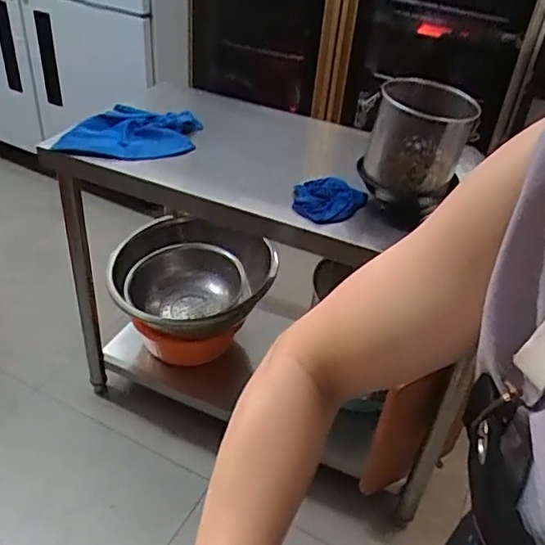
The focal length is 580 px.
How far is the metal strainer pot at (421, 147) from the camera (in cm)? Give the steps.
Endpoints: (418, 77), (418, 198)
Real size ≈ 22.6 cm
Apparent size = 198 − 77 = 121 px
Depth = focal length × real size ÷ apparent size = 580 × 22.6 ÷ 121 = 108.3 cm
